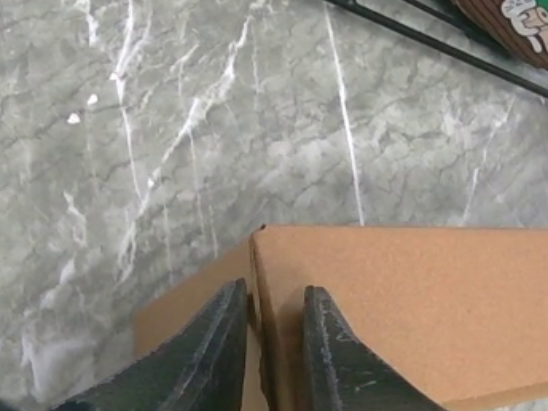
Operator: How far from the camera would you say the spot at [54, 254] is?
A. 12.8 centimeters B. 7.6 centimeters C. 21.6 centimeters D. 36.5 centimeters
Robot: C
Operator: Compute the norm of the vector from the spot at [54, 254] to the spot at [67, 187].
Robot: 2.4 centimeters
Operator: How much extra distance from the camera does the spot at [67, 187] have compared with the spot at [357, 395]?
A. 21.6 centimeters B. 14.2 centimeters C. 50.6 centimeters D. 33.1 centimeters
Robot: B
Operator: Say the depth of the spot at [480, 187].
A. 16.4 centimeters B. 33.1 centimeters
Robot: B
